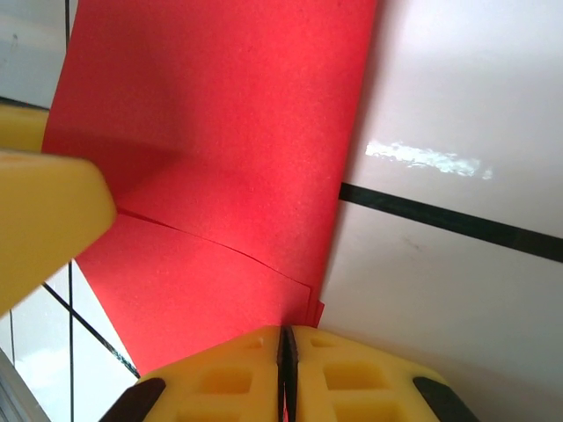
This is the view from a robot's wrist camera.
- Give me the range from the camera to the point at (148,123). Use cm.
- 10.2 cm
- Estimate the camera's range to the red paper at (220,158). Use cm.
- 9.0 cm
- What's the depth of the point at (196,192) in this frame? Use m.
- 0.097 m
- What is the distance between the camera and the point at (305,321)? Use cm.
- 8.6 cm
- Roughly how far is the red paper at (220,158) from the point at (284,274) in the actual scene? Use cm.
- 3.4 cm
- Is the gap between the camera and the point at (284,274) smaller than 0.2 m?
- yes
